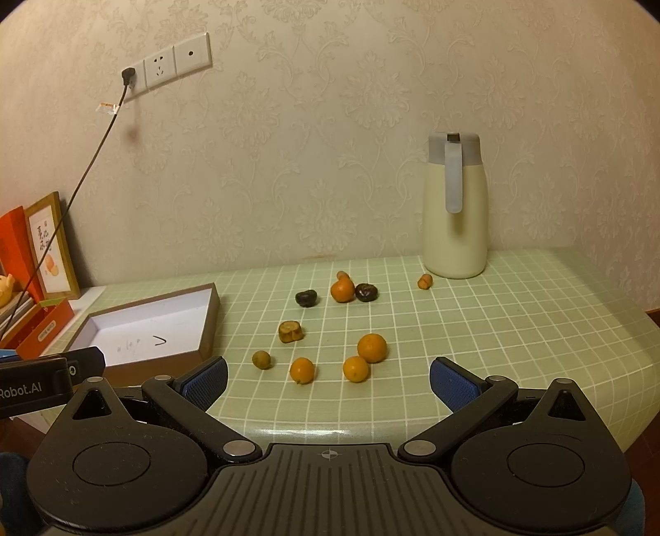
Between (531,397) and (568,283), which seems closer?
(531,397)

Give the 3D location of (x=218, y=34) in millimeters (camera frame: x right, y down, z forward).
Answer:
(-231, -523, 463)

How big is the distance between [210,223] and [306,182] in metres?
0.24

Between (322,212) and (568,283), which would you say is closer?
(568,283)

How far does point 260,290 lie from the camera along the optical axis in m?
0.61

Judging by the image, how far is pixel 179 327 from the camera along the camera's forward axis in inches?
20.59

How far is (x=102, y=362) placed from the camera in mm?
151

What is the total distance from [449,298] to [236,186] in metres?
0.49

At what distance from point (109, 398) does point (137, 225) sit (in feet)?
2.56

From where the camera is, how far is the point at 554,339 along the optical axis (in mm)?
361

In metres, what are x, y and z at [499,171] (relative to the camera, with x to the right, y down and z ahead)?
(0.366, -0.236, 0.558)

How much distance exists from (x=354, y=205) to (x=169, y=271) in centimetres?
50.5

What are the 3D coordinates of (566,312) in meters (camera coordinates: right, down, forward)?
(0.398, 0.050, 0.402)

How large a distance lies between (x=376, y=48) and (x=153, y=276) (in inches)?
30.58

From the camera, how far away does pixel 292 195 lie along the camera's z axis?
0.63 meters

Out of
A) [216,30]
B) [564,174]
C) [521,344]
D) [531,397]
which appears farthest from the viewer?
[564,174]

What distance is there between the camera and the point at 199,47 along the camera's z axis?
1.552ft

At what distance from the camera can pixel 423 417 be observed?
30.6 cm

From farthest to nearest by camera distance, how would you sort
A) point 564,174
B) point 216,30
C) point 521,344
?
point 564,174 → point 216,30 → point 521,344

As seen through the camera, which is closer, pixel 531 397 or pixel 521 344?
pixel 531 397

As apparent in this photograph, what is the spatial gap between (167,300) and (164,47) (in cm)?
57.4

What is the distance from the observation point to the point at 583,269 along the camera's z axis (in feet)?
1.64

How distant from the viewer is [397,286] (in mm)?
552
